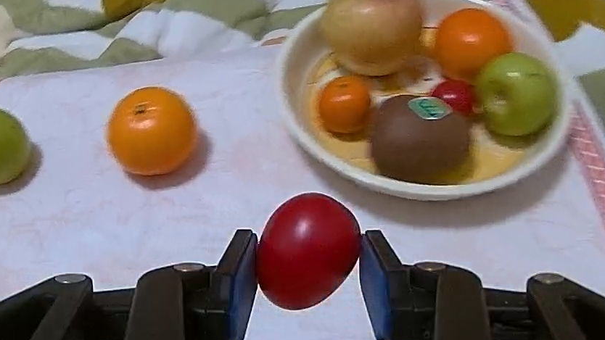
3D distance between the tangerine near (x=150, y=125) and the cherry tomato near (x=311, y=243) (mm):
213
